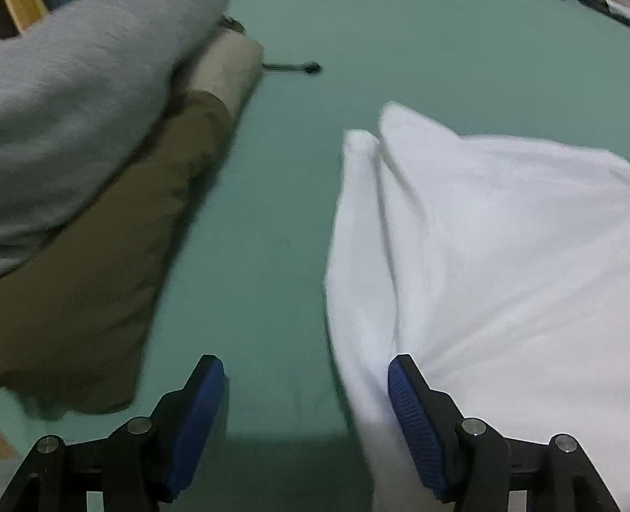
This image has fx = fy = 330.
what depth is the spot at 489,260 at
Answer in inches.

5.6 in.

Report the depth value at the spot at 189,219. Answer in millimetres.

The depth is 192 mm.

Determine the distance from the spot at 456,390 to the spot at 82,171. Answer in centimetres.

Just about 17.5 cm.

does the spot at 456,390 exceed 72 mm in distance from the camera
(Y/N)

Y

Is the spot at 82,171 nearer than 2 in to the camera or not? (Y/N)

N

